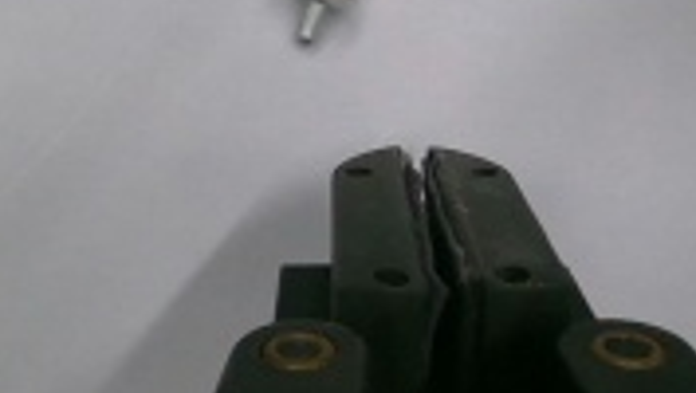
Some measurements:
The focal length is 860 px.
the spot at pixel (202, 194) depth value (centimeters): 11
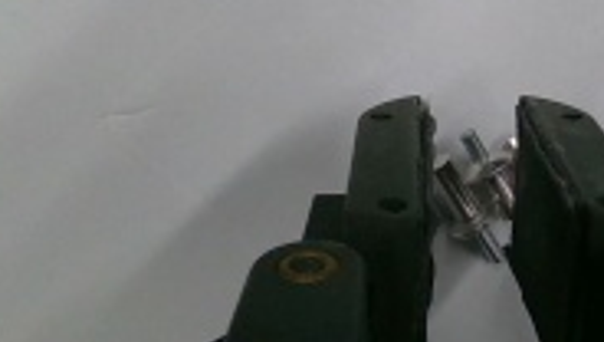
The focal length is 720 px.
the spot at pixel (333, 34) depth value (centimeters): 12
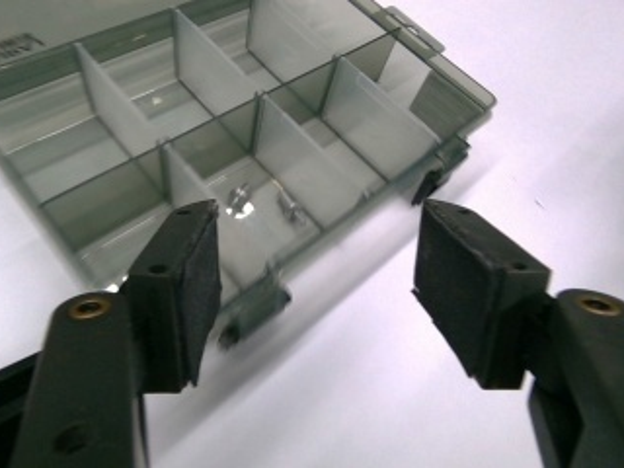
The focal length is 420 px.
the spot at pixel (558, 266) depth value (centimeters): 22
